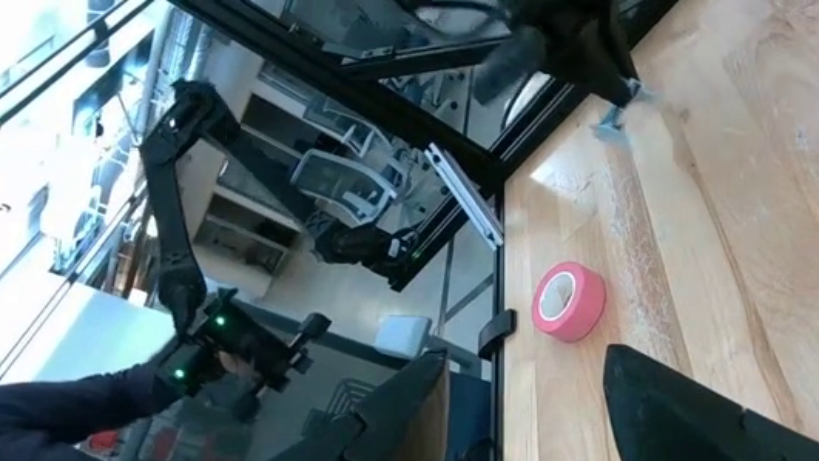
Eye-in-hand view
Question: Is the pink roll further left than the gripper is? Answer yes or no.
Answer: No.

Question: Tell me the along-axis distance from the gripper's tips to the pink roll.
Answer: 26.4 centimetres.

